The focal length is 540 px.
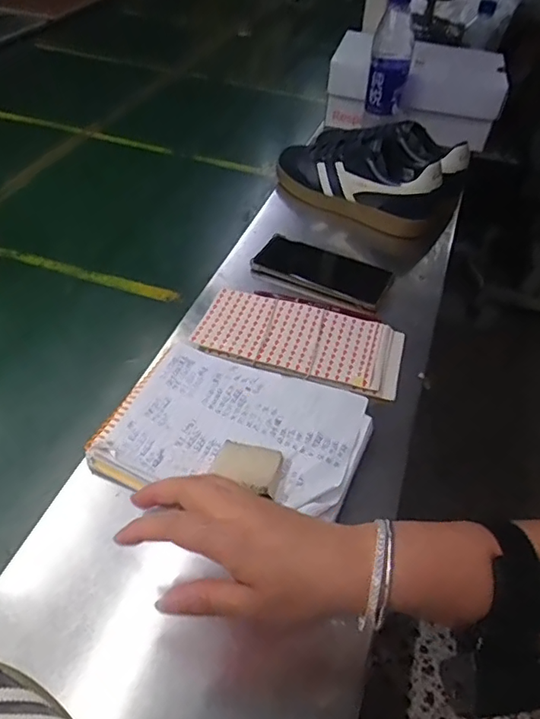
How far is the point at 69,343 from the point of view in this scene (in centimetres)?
58.8

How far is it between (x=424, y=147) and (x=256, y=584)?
2.153 feet

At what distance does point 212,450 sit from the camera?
0.470 m

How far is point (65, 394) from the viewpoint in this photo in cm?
53.6

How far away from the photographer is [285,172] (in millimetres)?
793

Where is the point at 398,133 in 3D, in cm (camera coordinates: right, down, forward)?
(17.4, -30.7, 73.8)

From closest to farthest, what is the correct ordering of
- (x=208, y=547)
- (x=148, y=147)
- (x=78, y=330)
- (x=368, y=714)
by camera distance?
(x=208, y=547)
(x=368, y=714)
(x=78, y=330)
(x=148, y=147)

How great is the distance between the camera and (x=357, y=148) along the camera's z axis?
706 millimetres

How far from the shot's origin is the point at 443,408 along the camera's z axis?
1.549m

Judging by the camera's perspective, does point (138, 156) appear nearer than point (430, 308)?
No

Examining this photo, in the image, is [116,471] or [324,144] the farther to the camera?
[324,144]

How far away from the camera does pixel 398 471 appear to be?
0.486 meters

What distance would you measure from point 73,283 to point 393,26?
1.870 feet

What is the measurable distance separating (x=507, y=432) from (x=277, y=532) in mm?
1343

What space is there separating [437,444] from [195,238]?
39.29 inches

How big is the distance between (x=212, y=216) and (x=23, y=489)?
1.599ft

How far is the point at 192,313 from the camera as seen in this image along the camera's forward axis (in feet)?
1.995

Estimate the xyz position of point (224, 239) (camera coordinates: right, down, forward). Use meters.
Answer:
(-0.062, -0.164, 0.747)

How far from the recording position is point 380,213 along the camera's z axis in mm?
722

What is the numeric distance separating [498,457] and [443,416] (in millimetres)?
181

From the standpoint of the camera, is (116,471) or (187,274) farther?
(187,274)

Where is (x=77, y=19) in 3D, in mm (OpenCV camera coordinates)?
(-480, -851, 1361)

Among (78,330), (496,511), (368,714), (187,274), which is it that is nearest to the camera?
(368,714)
